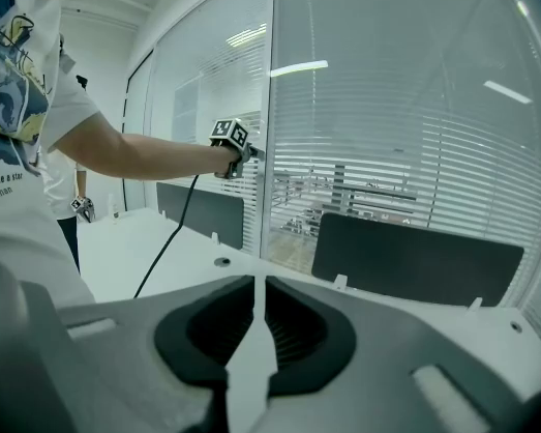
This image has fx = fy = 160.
Point (194,74) sits 0.62 m from the camera.
Between point (143,69) and point (284,136), the one closer to the camera is point (284,136).
Between point (217,164) and point (325,277), the one that comes first in depth is point (217,164).
Looking at point (291,113) and point (154,255), what sits nearer the lens is point (291,113).
